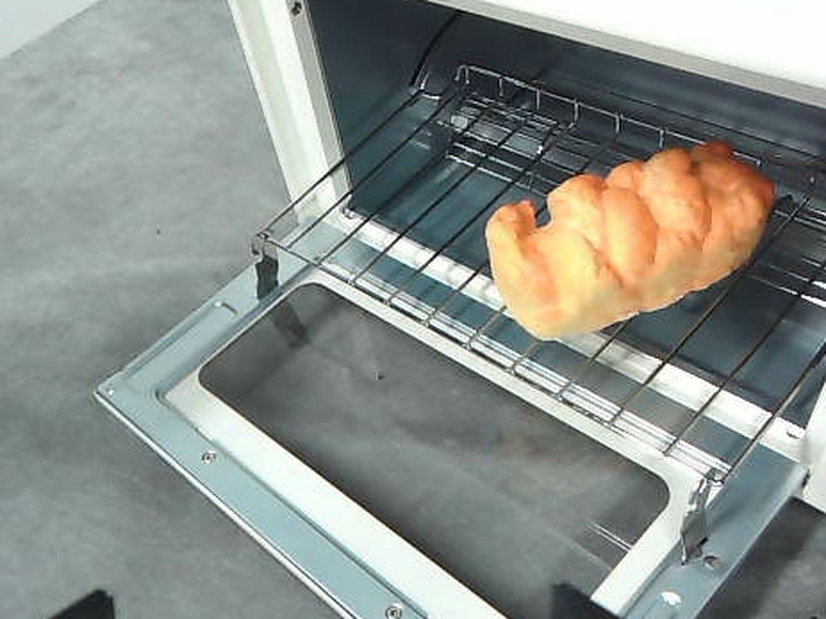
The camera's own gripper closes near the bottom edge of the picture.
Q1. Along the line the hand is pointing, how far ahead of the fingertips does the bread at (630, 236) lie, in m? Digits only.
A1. 0.204

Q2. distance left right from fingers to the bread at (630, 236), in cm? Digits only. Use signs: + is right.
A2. 11.3

